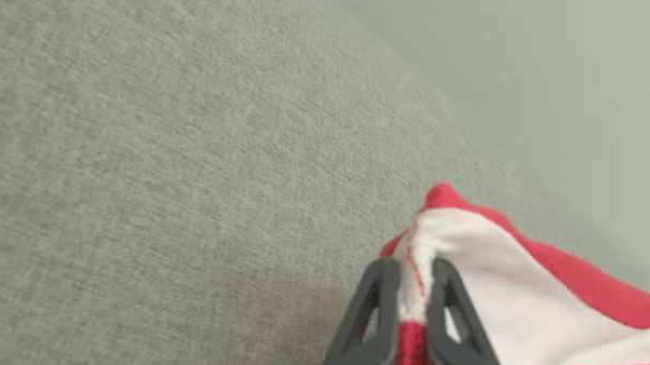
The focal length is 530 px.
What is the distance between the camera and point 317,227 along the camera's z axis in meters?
0.17

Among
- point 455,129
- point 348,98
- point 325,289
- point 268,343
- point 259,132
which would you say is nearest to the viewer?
point 268,343

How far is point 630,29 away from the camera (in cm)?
64.3

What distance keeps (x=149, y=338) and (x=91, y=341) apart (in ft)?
0.04

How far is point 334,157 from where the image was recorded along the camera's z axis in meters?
0.20

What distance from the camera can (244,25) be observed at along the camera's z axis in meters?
0.21

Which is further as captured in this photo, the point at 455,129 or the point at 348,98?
the point at 455,129

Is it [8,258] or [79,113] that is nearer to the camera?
[8,258]

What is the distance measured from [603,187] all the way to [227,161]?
84.8 centimetres

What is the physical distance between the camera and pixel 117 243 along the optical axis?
4.96 inches

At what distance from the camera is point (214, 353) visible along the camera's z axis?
0.407 feet

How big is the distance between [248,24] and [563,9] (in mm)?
539

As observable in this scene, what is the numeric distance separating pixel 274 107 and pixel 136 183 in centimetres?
6.8

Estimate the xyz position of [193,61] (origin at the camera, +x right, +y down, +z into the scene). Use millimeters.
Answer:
(-41, -38, 180)

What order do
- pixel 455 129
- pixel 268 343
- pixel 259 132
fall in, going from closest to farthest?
pixel 268 343
pixel 259 132
pixel 455 129

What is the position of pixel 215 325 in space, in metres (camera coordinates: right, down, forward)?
(-0.026, 0.035, 0.128)

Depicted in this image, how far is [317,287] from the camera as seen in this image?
15.6 cm

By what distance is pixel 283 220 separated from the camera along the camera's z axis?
0.16 m

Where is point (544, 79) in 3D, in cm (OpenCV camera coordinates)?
(29.5, -14.0, 69.9)

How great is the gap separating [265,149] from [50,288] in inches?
3.19

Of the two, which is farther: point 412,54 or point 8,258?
point 412,54

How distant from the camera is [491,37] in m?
0.66

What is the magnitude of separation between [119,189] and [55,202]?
0.60 inches
